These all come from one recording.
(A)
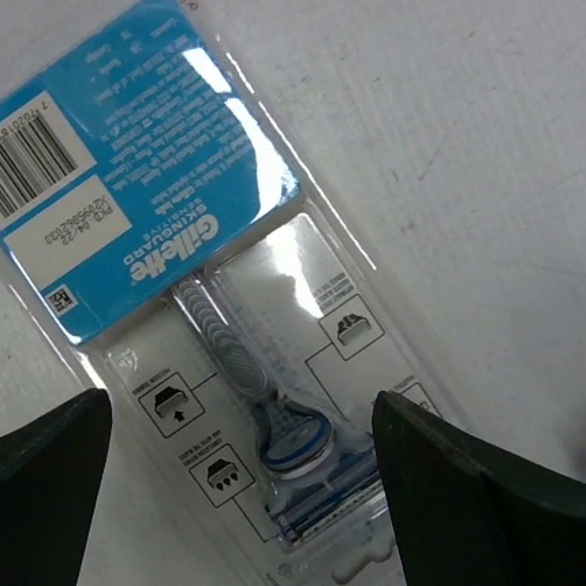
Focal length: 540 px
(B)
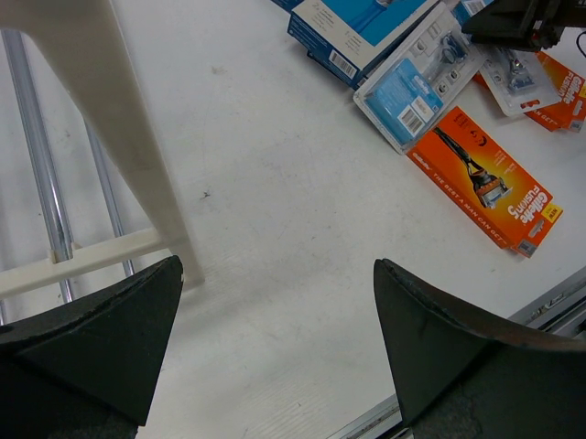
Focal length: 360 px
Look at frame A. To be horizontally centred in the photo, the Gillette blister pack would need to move right.
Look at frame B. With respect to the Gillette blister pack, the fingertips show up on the left side of the frame.
